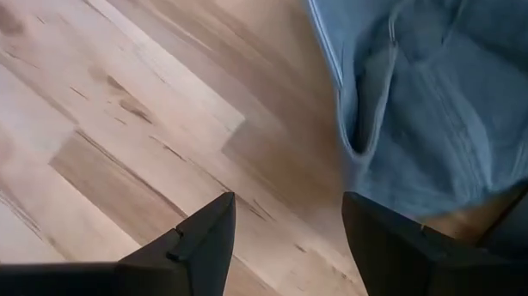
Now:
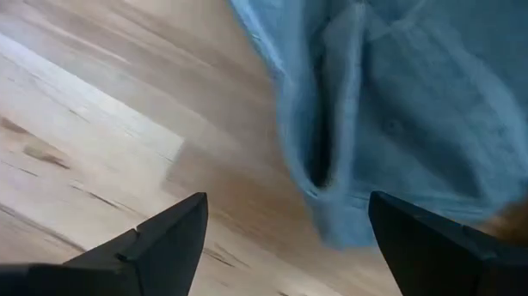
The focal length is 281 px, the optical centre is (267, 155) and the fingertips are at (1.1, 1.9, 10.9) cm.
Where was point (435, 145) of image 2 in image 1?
[427, 154]
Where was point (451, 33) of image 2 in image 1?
[452, 77]
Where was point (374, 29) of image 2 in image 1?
[400, 66]
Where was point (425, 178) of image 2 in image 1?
[415, 176]
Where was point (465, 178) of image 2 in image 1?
[444, 180]
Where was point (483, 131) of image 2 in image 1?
[461, 150]
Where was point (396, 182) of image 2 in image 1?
[395, 175]
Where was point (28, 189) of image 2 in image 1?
[118, 133]
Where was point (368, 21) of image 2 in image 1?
[397, 61]
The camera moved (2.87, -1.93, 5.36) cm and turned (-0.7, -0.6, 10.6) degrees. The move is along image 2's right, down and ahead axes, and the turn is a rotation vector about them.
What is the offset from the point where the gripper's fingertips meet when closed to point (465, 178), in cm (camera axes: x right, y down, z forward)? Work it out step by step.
Match in image 1: (444, 180)
Lens distortion: small
With the camera's turn undone = (444, 180) rotated by (0.7, 0.6, -10.6) degrees = (449, 143)
Disparity in y = 143 − 178 = -35 px
Pixels from centre = 143 − 155 = -12 px
Depth = (focal length × move down − pixels from centre × move ahead) ÷ disparity = (281 × (-1.93) − (-12) × 5.36) ÷ (-35) = (-542.33 − (-64.32)) ÷ (-35) = -478.01 ÷ (-35) = 13.7 cm
Right of the camera = (x − centre x) × depth ÷ focal length = (465 − 267) × 13.7 ÷ 281 = 9.7 cm
Down from the camera = (y − centre y) × depth ÷ focal length = (178 − 155) × 13.7 ÷ 281 = 1.1 cm
From the fingertips = (right, down, depth) − fingertips = (9.7, 1.1, 13.7) − (1.1, 1.9, 10.9) = (8.6, -0.8, 2.8) cm
Between the fingers? no
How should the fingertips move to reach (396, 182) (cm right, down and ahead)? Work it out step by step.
Match in image 1: (395, 175)
Lens distortion: small
With the camera's turn undone = (395, 175) rotated by (0.7, 0.6, -10.6) degrees = (400, 147)
Disparity in y = 147 − 182 = -35 px
Pixels from centre = 147 − 155 = -8 px
Depth = (focal length × move down − pixels from centre × move ahead) ÷ disparity = (281 × (-1.93) − (-8) × 5.36) ÷ (-35) = (-542.33 − (-42.88)) ÷ (-35) = -499.45 ÷ (-35) = 14.3 cm
Right of the camera = (x − centre x) × depth ÷ focal length = (396 − 267) × 14.3 ÷ 281 = 6.6 cm
Down from the camera = (y − centre y) × depth ÷ focal length = (182 − 155) × 14.3 ÷ 281 = 1.4 cm
From the fingertips = (right, down, depth) − fingertips = (6.6, 1.4, 14.3) − (1.1, 1.9, 10.9) = (5.5, -0.5, 3.4) cm
Between the fingers? no
